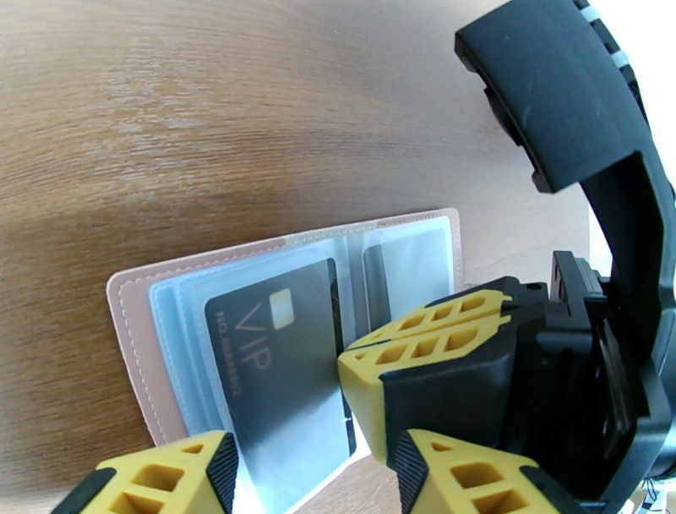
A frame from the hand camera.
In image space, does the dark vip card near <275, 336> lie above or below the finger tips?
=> Above
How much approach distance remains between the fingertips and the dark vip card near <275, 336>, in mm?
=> 32
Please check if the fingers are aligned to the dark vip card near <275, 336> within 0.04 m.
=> Yes
